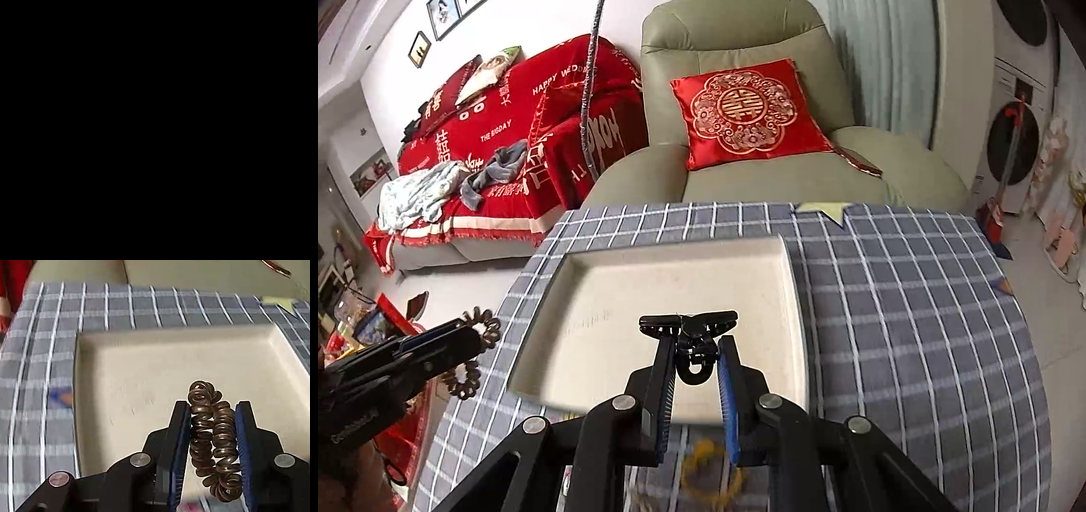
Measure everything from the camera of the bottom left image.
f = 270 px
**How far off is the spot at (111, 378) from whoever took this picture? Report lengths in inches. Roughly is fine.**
13 in

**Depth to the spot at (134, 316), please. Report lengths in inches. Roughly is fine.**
16 in

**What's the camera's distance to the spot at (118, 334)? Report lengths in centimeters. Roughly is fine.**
34 cm

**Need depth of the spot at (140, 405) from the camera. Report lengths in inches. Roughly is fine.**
12 in

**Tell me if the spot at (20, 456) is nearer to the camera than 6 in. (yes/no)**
no

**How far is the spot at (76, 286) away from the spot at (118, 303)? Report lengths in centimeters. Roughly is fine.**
9 cm

